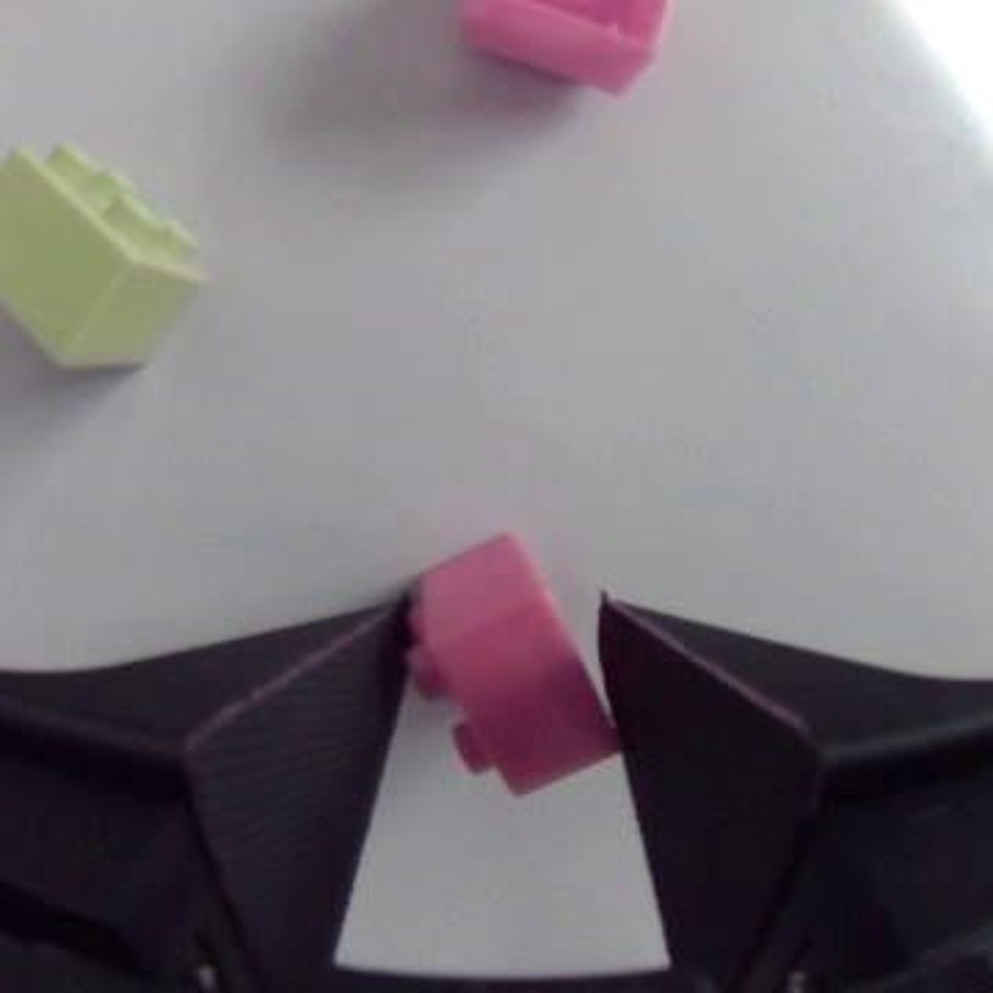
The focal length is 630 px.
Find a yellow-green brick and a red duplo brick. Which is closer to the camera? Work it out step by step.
Yellow-green brick: pixel (75, 255), depth ≈ 6.8 cm
Red duplo brick: pixel (508, 666), depth ≈ 9.2 cm
Compare the depths: 6.8 < 9.2
Closer to the camera: yellow-green brick
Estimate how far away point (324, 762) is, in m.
0.071
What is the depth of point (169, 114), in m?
0.094
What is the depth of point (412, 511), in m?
0.111
